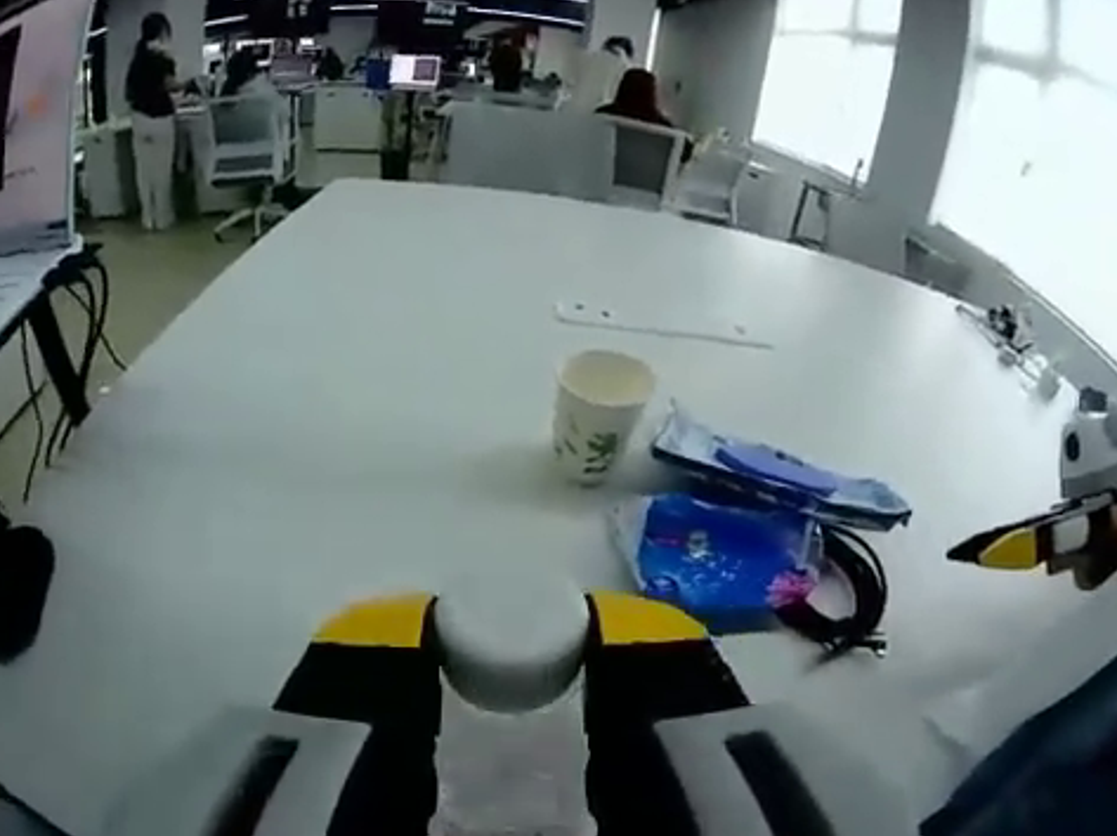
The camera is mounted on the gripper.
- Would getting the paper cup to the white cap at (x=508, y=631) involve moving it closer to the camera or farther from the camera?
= closer
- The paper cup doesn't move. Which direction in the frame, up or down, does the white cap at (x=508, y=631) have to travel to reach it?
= up
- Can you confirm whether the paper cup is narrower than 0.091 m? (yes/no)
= yes
